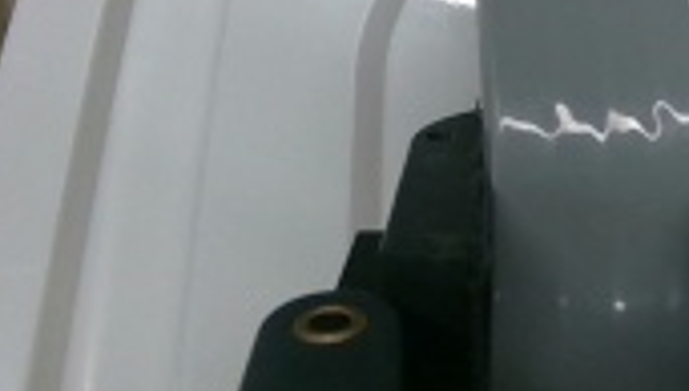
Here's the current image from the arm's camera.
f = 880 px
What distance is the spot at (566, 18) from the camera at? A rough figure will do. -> Close to 0.09 meters.
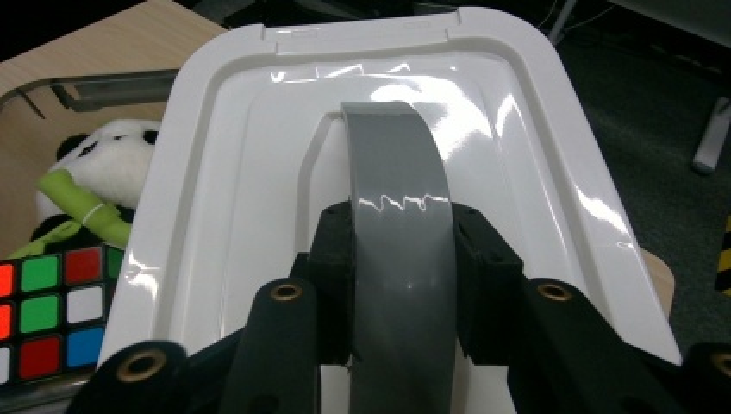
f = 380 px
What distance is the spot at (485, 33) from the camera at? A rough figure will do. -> Close to 0.17 meters.
